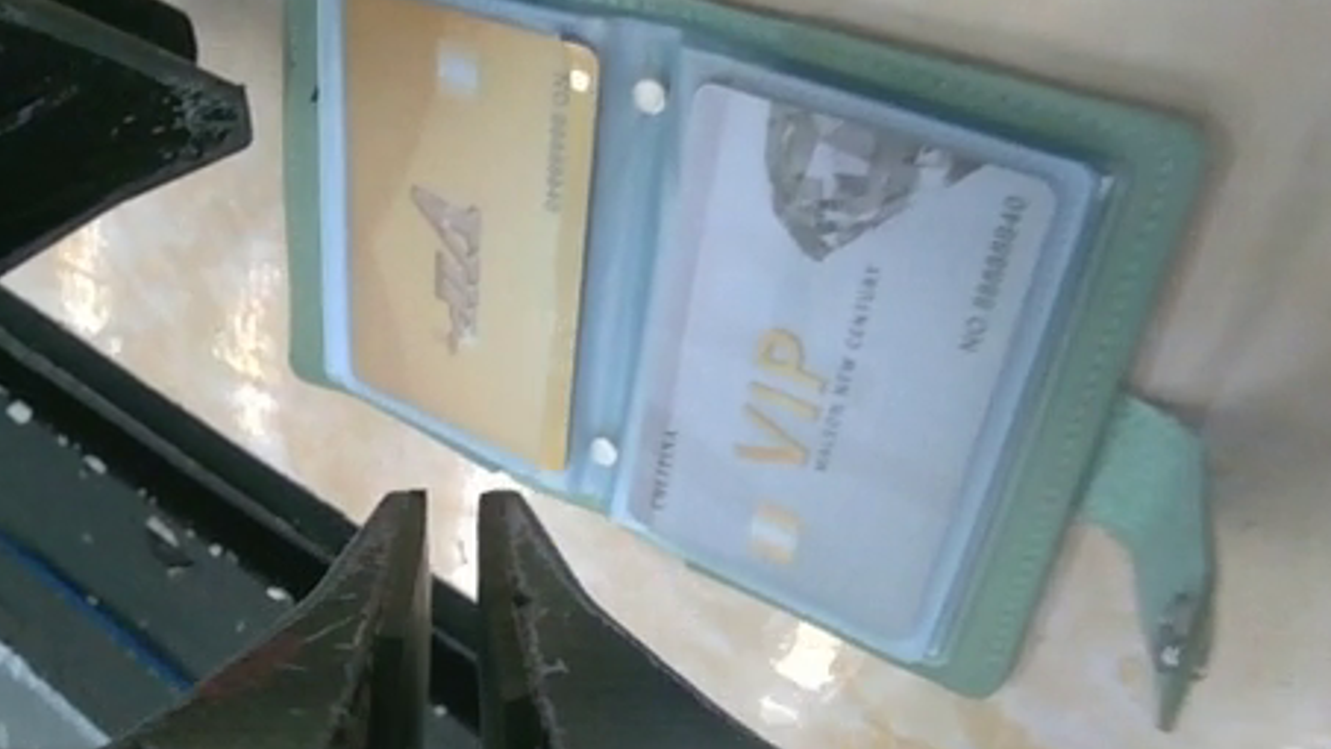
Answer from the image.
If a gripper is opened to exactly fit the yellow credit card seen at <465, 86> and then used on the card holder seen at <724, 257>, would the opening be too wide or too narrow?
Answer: Too narrow
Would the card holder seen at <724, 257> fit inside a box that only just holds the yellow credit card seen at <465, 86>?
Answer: No
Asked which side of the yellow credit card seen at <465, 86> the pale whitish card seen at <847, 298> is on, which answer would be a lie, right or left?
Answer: Left
